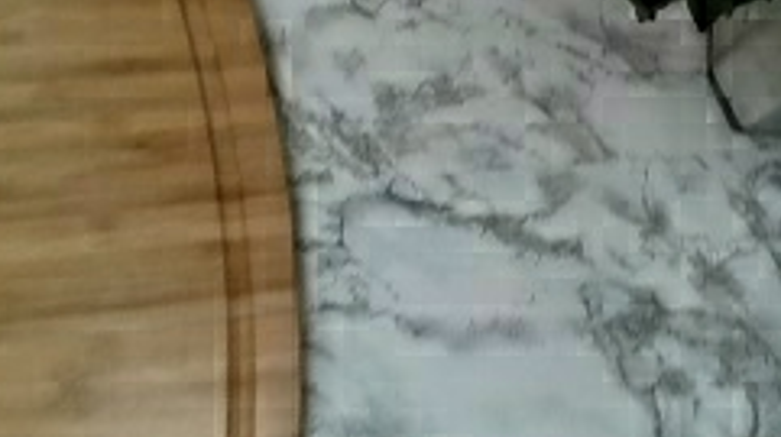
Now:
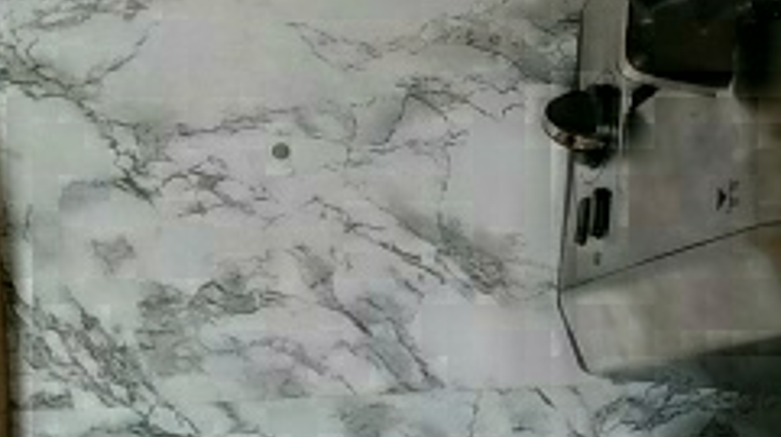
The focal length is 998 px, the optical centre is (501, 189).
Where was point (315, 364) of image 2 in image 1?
[514, 143]
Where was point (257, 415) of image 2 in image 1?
[474, 184]
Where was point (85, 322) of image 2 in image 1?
[335, 116]
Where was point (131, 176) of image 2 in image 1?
[356, 0]
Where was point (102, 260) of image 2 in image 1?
[341, 68]
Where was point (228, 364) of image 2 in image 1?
[446, 145]
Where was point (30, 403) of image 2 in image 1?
[301, 179]
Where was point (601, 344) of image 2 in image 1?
[754, 89]
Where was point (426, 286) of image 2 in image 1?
[595, 77]
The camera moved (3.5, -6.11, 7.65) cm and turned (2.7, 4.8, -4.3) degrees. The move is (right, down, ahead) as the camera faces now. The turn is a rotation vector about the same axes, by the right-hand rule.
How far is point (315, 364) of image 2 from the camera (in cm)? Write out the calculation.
Same point in image 1: (514, 143)
Lens distortion: small
Corrected for the turn = (514, 143) rotated by (-2.7, -4.8, 4.3) degrees = (432, 188)
Shift in y = 188 - 364 = -176 px
Pixels from centre = 188 - 189 = -1 px
Depth = (focal length * move down - pixels from centre * move ahead) / shift = (998 * (-6.11) - (-1) * 7.65) / (-176) = (-6097.78 - (-7.65)) / (-176) = -6090.13 / (-176) = 34.6 cm
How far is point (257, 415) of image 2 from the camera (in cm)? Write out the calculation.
Same point in image 1: (474, 184)
Lens distortion: small
Corrected for the turn = (474, 184) rotated by (-2.7, -4.8, 4.3) degrees = (389, 226)
Shift in y = 226 - 415 = -189 px
Pixels from centre = 226 - 189 = 37 px
Depth = (focal length * move down - pixels from centre * move ahead) / shift = (998 * (-6.11) - 37 * 7.65) / (-189) = (-6097.78 - 283.05) / (-189) = -6380.83 / (-189) = 33.8 cm
